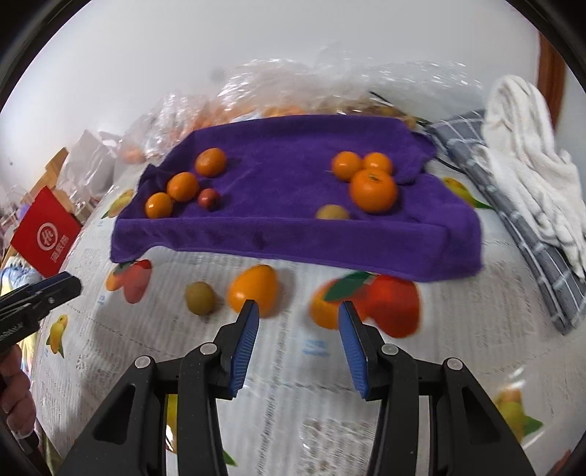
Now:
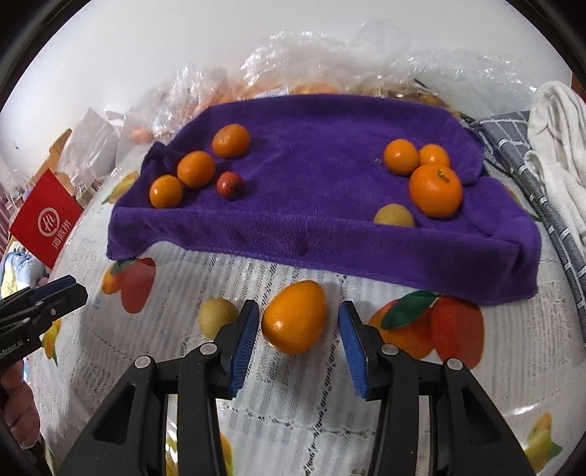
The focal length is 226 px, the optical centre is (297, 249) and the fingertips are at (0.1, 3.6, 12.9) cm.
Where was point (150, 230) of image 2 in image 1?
[147, 236]
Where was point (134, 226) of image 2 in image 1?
[134, 233]
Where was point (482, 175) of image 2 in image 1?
[420, 173]
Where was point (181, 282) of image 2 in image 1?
[172, 276]
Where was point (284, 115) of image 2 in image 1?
[256, 136]
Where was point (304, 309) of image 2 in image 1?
[258, 283]
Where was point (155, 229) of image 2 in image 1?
[151, 234]
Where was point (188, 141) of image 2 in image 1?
[176, 163]
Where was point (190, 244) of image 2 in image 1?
[179, 246]
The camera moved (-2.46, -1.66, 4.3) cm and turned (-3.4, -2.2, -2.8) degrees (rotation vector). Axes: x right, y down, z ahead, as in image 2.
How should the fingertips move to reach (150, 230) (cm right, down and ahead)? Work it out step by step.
Match in image 1: (147, 236)
Lens distortion: too large to triangulate
Depth ≈ 16.5 cm
Right of the camera ≈ -12.7 cm
Down from the camera ≈ -1.6 cm
Offset = (right, down, depth) − fingertips = (-12.7, -1.6, 16.5) − (0.1, 3.6, 12.9) = (-12.8, -5.2, 3.6) cm
If I closed now, would that point be between the fingertips? no
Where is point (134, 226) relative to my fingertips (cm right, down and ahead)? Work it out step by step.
Match in image 1: (134, 233)
Lens distortion: too large to triangulate
Depth ≈ 15.8 cm
Right of the camera ≈ -14.1 cm
Down from the camera ≈ -2.0 cm
Offset = (right, down, depth) − fingertips = (-14.1, -2.0, 15.8) − (0.1, 3.6, 12.9) = (-14.2, -5.6, 2.9) cm
If I closed now, would that point be between the fingertips? no
